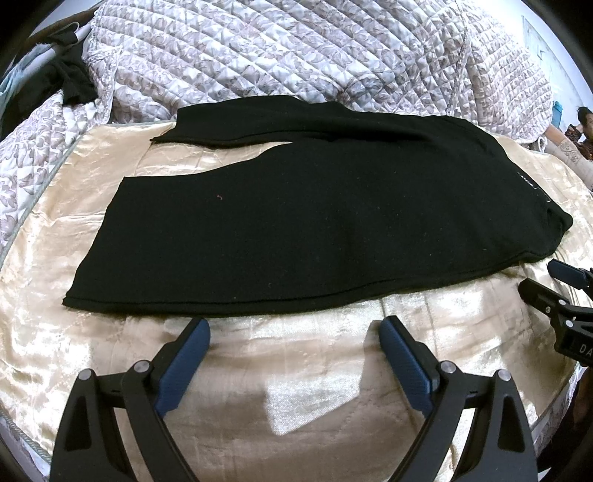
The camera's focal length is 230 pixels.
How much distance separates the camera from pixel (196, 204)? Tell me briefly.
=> Approximately 169 millimetres.
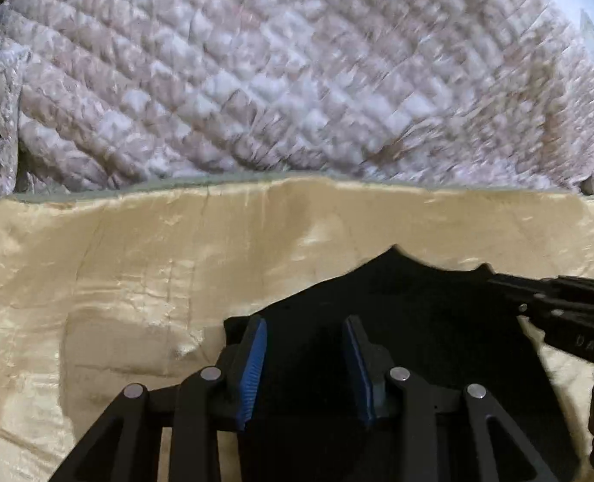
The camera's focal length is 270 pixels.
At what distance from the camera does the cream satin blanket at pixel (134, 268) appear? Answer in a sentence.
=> The depth is 171 millimetres.
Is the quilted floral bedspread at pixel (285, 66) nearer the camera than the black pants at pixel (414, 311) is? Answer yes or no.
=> No
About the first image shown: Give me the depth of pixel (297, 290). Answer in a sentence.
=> I'd estimate 114 millimetres.
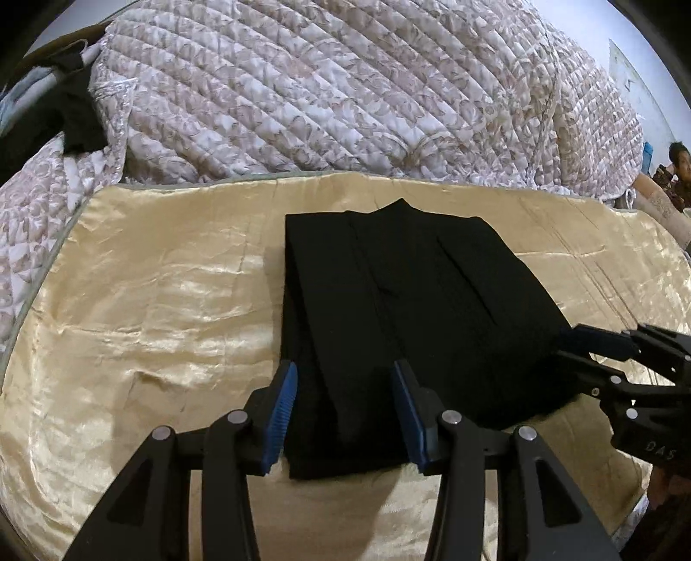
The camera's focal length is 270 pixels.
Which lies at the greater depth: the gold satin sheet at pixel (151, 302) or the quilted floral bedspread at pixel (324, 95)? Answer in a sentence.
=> The quilted floral bedspread is the farther one.
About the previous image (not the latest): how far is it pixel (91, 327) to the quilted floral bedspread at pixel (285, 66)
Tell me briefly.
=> Straight line: 280 millimetres.
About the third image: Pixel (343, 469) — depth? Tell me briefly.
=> Roughly 109 millimetres.
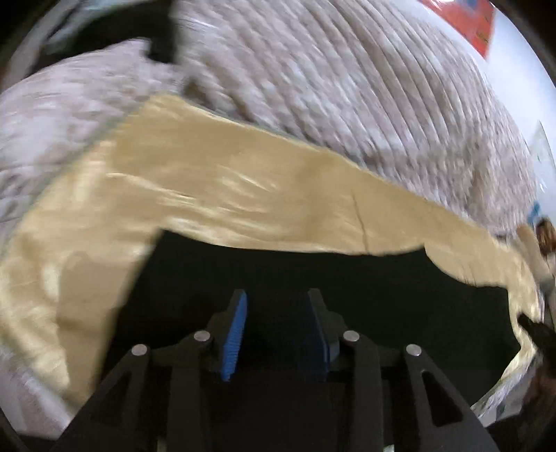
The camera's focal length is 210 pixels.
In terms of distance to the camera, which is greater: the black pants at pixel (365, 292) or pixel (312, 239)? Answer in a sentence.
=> Pixel (312, 239) is farther.
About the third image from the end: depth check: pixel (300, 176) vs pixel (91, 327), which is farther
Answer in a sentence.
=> It would be pixel (300, 176).
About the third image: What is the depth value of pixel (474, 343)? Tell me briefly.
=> About 134 millimetres.
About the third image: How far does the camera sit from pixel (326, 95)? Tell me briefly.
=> 301 millimetres.
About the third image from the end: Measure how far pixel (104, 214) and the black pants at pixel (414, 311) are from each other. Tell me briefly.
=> roughly 270 millimetres
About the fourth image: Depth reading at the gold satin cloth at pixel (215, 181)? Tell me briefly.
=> Roughly 254 millimetres.
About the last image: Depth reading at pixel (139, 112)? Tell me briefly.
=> 250 millimetres, roughly.
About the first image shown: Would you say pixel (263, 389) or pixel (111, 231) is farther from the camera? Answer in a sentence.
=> Pixel (111, 231) is the farther one.
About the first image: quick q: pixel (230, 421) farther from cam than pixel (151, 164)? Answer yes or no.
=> No
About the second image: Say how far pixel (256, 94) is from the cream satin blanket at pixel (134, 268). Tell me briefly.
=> Close to 192 millimetres.
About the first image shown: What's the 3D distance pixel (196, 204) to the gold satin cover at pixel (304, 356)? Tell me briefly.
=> Roughly 140 millimetres.
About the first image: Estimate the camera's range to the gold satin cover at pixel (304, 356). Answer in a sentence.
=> It's 98 millimetres away.
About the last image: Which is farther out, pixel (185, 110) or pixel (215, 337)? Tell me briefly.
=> Probably pixel (185, 110).
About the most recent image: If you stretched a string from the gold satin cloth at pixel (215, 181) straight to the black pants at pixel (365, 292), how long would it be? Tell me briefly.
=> Best guess: 215 millimetres.
